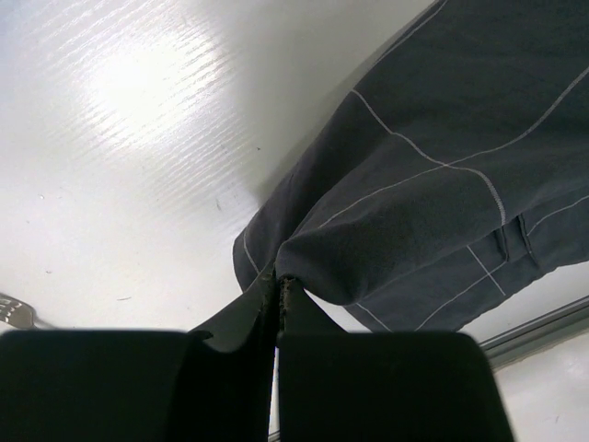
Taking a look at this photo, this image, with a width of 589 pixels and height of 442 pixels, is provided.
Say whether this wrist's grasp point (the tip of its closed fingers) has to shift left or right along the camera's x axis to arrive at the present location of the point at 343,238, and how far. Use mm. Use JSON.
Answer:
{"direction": "right", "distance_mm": 26}

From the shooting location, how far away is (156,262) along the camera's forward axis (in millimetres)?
274

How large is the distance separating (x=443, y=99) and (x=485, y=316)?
22.3cm

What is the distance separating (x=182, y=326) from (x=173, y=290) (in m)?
0.04

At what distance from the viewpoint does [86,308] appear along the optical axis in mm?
291

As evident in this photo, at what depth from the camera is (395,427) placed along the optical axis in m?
0.03

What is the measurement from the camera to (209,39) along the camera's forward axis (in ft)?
0.65

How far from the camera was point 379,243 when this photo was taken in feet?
0.48

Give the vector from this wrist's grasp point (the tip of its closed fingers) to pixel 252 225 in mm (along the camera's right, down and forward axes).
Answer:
(-23, -16, 99)

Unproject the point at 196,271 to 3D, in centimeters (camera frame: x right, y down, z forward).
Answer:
(-7.6, 3.6, 28.1)

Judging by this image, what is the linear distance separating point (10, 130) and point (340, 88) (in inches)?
7.81

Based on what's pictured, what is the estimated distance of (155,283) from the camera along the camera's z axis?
28.4cm

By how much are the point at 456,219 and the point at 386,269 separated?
4.5 centimetres

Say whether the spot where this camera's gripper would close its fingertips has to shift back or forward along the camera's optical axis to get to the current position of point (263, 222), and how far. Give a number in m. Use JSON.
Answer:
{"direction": "forward", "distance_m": 0.088}

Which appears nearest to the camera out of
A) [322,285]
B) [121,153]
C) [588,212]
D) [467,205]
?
[322,285]

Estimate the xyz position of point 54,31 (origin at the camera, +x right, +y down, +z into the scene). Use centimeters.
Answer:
(-12.7, -10.2, 18.9)

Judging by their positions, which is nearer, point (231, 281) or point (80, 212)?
point (80, 212)

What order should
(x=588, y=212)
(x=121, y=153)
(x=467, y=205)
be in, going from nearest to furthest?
1. (x=467, y=205)
2. (x=121, y=153)
3. (x=588, y=212)

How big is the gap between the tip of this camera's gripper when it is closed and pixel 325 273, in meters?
0.02

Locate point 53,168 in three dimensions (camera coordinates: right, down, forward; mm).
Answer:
(-154, -35, 228)

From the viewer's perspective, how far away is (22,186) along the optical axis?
0.23 metres

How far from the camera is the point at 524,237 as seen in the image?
275 mm

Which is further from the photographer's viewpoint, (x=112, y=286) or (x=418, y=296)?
(x=418, y=296)

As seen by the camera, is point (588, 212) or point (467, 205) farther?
point (588, 212)

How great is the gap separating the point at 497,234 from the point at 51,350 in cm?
30.4

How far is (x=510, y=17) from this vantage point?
0.20 m

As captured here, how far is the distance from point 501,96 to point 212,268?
0.23 metres
